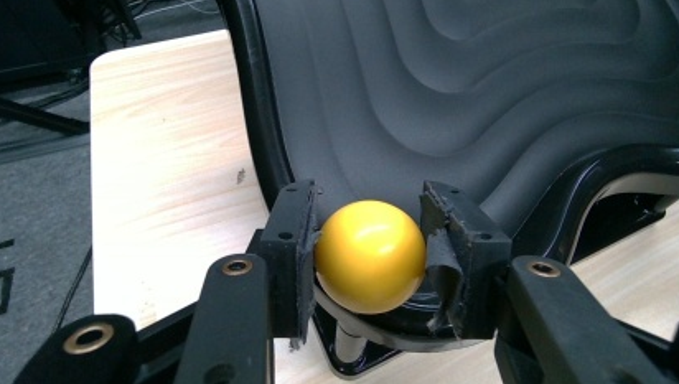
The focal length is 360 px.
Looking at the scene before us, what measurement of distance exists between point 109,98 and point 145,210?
0.146 meters

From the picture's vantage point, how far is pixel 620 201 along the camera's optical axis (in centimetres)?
26.6

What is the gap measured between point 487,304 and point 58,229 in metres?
1.190

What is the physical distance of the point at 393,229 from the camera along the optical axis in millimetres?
86

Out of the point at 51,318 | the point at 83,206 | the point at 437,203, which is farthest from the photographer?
the point at 83,206

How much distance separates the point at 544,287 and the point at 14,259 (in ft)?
4.009

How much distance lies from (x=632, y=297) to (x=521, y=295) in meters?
0.241

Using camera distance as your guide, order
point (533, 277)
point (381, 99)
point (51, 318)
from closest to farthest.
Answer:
point (533, 277), point (381, 99), point (51, 318)

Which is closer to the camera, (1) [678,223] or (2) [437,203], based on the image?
(2) [437,203]

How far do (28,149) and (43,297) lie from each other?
1.763 feet

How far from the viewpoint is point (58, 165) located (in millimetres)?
1087

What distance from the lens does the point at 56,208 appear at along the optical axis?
997mm

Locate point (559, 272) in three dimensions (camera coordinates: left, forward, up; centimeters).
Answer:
(-4.1, 6.7, -1.5)

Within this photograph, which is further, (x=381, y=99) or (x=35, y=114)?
(x=35, y=114)

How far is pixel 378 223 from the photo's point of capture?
0.285 ft

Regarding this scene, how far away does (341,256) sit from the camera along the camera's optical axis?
85 millimetres

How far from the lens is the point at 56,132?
3.775 ft

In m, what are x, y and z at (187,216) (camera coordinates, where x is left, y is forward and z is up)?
(0.113, 0.264, -0.018)

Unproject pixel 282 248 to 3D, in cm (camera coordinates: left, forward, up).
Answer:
(1.2, 7.2, -1.1)

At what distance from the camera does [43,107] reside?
1229mm

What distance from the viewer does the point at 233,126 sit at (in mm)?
320

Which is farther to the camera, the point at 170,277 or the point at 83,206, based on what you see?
the point at 83,206

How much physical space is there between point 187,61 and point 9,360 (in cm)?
85.0
